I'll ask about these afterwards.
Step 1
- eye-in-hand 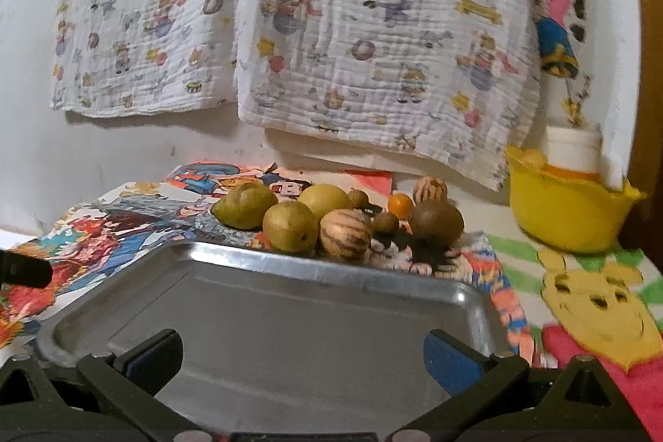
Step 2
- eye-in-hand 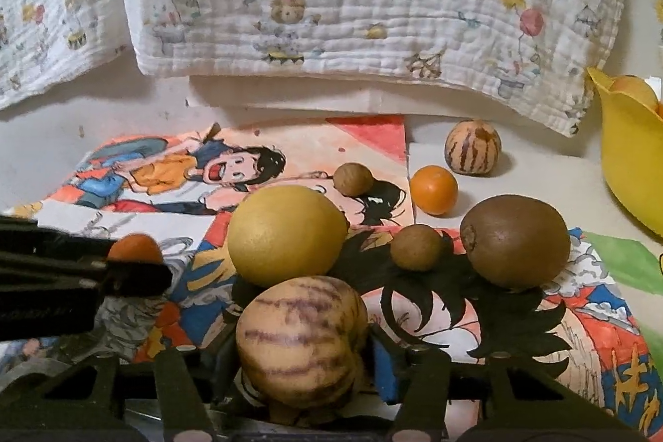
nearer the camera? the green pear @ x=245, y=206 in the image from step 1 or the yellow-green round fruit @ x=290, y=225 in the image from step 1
the yellow-green round fruit
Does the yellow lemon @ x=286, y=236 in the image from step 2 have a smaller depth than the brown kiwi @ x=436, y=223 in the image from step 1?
yep
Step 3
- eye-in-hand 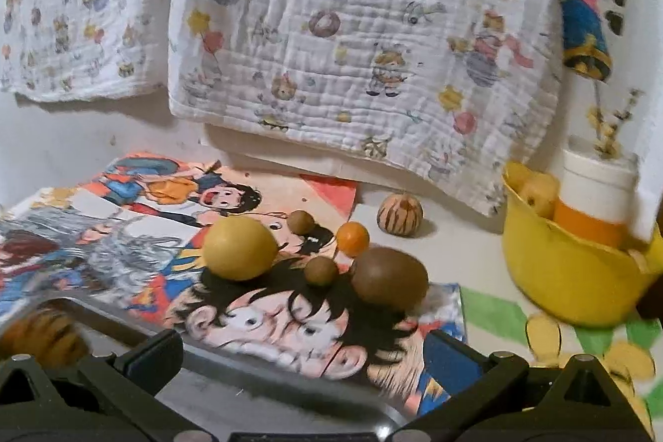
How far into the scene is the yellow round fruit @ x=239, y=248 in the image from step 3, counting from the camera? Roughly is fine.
about 30 centimetres
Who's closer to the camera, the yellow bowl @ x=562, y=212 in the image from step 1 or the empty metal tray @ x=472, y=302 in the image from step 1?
the empty metal tray
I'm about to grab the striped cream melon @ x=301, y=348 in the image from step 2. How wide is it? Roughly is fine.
about 4 centimetres
